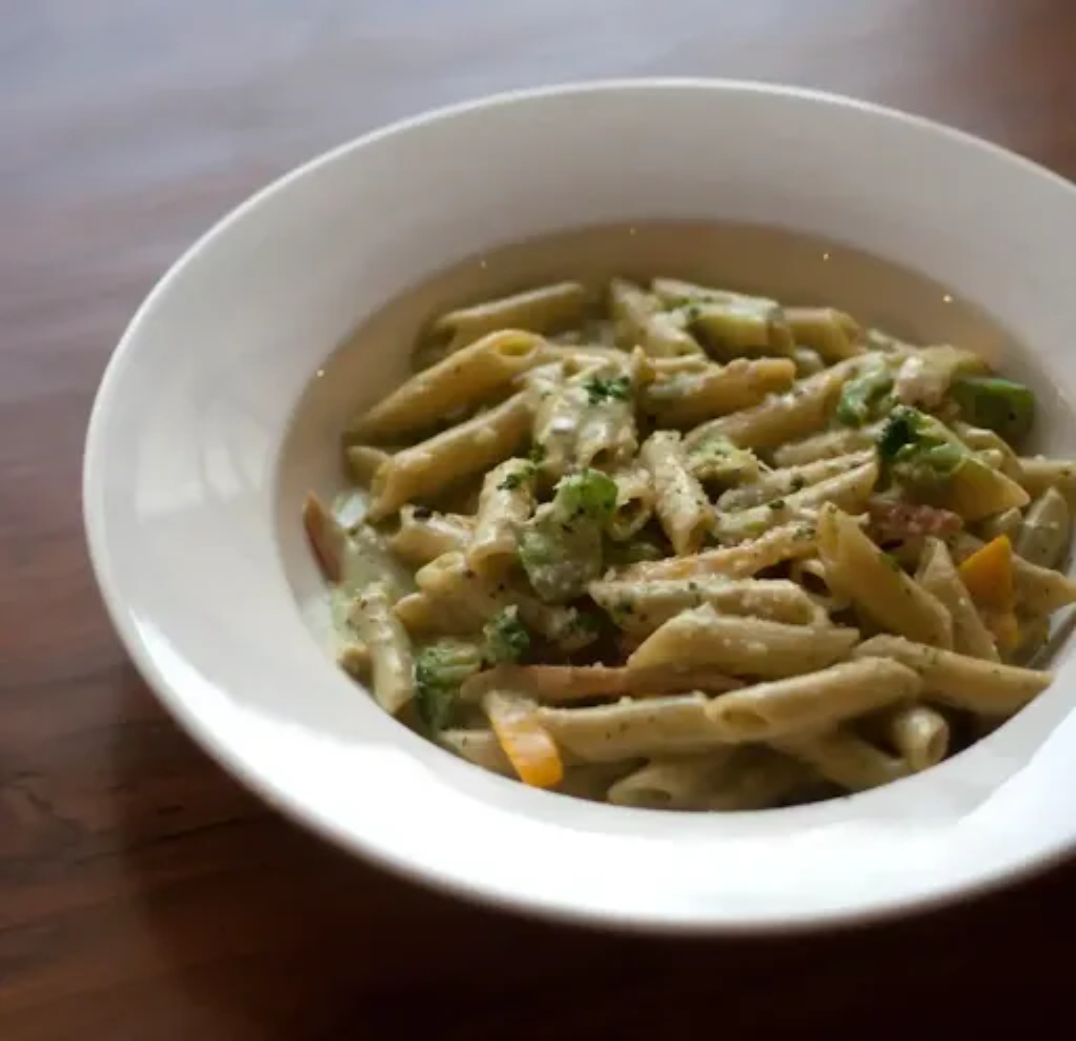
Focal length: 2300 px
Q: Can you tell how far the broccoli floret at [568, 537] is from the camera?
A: The broccoli floret at [568, 537] sits 48.2 cm from the camera.
